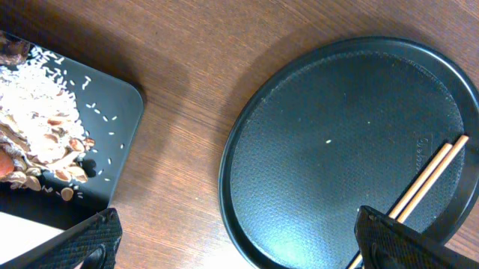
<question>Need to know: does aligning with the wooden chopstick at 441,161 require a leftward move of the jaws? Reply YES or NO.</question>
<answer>NO.</answer>
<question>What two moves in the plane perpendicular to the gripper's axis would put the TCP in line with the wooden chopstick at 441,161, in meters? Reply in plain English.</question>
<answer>The alignment correction needed for the wooden chopstick at 441,161 in the tool frame is 0.286 meters to the right and 0.111 meters down.</answer>
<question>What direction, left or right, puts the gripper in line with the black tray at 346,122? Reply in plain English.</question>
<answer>To bring the tool in line with the black tray at 346,122, nudge it right.</answer>
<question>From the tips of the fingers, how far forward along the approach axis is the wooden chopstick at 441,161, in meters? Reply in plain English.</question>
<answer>The approach-axis offset between the TCP and the wooden chopstick at 441,161 is 0.220 meters.</answer>
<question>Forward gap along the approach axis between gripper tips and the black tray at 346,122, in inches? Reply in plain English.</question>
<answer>The forward offset of the black tray at 346,122 from the gripper's fingertips along the gripper's axis is 8.7 inches.</answer>
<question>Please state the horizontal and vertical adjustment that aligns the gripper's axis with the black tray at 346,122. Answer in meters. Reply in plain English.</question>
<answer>To center the black tray at 346,122 on the tool axis, the gripper moves 0.139 meters to the right and 0.052 meters down.</answer>
